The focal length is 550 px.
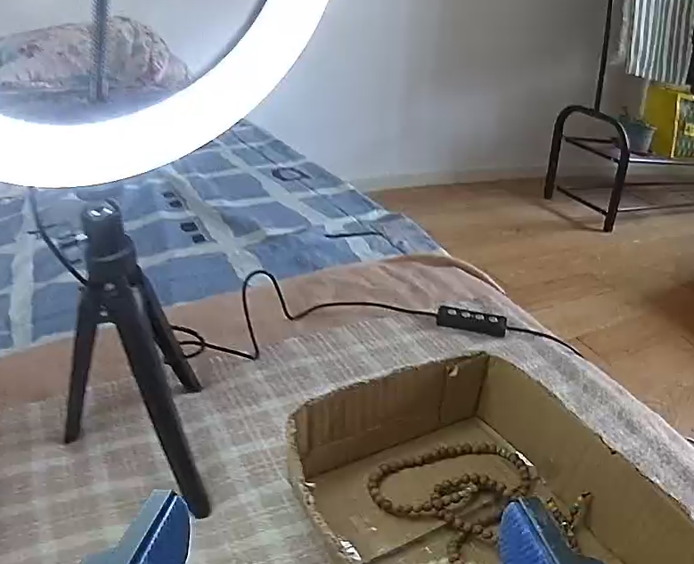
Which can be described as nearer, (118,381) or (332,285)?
(118,381)

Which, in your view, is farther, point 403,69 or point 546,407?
point 403,69

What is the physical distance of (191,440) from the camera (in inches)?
15.20

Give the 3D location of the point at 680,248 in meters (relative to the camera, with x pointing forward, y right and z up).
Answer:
(1.666, 1.156, 0.155)

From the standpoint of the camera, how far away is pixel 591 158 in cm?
216.6

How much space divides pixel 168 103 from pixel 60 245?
57.7cm

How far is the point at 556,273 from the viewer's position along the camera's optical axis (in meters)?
1.414

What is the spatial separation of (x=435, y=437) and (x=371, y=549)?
0.114 metres

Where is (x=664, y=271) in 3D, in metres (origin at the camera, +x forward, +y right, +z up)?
(1.481, 0.964, 0.062)

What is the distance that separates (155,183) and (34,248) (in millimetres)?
299

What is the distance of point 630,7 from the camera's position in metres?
1.524

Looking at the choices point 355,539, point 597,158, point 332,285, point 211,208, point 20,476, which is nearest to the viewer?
point 355,539

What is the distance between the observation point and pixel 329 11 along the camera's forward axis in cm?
155.3

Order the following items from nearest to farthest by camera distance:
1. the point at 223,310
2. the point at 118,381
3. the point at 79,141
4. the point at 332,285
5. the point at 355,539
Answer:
the point at 79,141 < the point at 355,539 < the point at 118,381 < the point at 223,310 < the point at 332,285

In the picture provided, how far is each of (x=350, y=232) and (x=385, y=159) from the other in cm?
116.2

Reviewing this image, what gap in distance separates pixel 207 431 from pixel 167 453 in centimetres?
6.9

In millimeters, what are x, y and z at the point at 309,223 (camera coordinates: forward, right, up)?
(806, -55, 87)

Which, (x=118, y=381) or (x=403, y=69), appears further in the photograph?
(x=403, y=69)

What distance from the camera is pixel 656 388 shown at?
0.988m

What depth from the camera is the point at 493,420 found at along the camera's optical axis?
394 millimetres

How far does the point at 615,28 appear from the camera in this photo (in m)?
1.593

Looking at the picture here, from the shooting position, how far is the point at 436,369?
0.374 meters

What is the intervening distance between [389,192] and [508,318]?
1408mm
